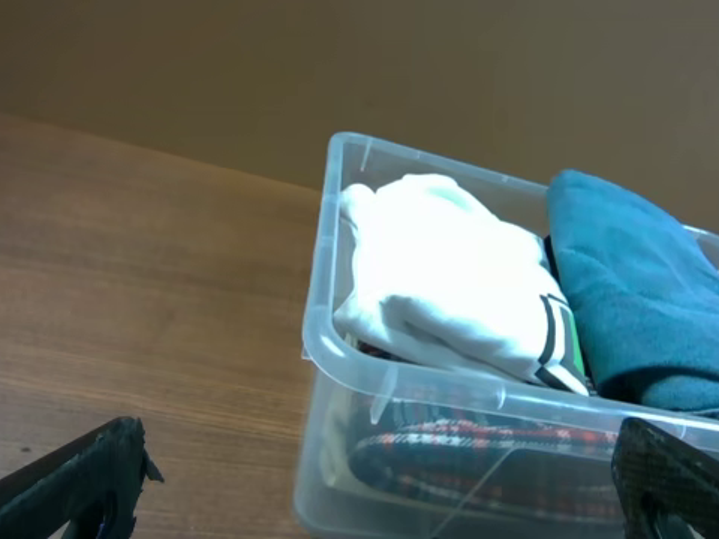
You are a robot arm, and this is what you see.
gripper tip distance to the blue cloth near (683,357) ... 23.3 centimetres.
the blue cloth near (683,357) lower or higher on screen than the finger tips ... Higher.
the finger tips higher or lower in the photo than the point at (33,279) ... Lower.
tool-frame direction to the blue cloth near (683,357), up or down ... Down.
